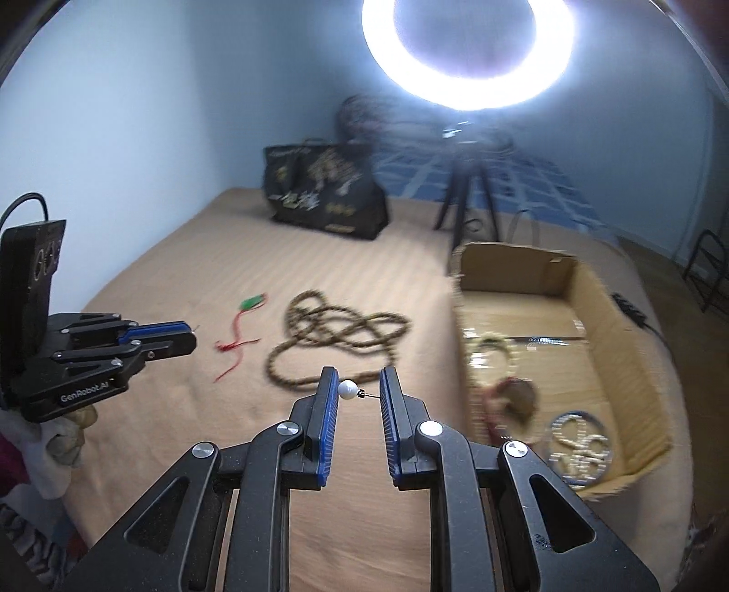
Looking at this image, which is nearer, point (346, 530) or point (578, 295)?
point (346, 530)

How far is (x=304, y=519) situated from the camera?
0.152m

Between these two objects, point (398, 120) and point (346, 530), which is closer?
point (346, 530)

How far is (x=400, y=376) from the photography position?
24.1 centimetres

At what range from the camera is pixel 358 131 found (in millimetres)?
1015

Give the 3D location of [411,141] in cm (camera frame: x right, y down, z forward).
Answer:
(21.3, -64.7, 97.8)

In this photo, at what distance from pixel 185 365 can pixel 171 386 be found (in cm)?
3.0

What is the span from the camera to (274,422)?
0.213 metres

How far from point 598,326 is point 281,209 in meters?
0.522

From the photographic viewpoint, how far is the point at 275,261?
0.404 meters

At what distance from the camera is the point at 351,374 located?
24.7cm

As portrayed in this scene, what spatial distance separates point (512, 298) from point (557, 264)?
0.074 m

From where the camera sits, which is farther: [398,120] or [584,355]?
[398,120]

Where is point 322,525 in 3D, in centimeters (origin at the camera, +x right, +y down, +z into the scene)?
(-2.5, 15.5, 14.8)

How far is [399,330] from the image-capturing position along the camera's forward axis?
0.903ft

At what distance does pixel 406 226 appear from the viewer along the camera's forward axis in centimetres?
46.3

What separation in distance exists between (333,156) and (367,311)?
0.249 m
